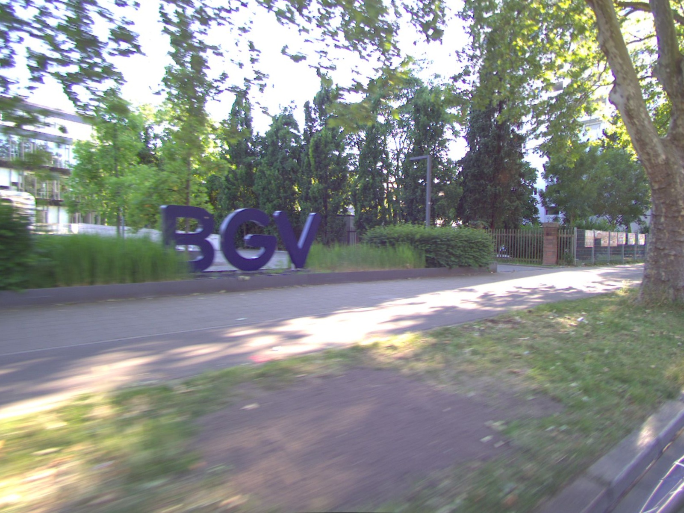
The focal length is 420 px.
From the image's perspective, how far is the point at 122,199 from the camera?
59.7ft

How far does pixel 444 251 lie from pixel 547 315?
6924 mm

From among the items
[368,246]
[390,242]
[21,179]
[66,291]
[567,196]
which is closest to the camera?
[66,291]

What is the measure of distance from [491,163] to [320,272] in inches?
740

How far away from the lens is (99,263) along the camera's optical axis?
8018 mm

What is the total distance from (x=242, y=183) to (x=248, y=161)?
1731 millimetres

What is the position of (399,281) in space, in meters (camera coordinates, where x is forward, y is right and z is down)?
(11.77, 1.60, 0.68)

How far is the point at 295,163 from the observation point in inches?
1111

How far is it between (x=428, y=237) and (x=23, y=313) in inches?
446

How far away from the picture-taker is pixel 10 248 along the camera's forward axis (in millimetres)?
7029

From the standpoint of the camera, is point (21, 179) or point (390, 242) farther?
point (21, 179)

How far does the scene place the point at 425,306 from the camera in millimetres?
8030

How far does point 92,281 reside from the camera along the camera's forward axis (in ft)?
26.2

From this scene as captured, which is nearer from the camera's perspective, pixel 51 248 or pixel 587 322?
pixel 587 322

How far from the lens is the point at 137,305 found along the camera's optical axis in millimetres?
7448

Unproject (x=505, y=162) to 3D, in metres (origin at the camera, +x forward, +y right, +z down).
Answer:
(25.41, 9.89, -5.46)

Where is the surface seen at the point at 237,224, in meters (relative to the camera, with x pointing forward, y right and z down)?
(10.61, -2.62, -0.76)

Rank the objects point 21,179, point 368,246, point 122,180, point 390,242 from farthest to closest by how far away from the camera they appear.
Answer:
point 21,179 → point 122,180 → point 390,242 → point 368,246

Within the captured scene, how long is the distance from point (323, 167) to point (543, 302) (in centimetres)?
2115

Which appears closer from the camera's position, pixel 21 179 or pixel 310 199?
pixel 310 199

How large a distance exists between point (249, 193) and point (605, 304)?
32404mm

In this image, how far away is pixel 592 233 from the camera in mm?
22925

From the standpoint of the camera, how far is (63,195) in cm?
1833
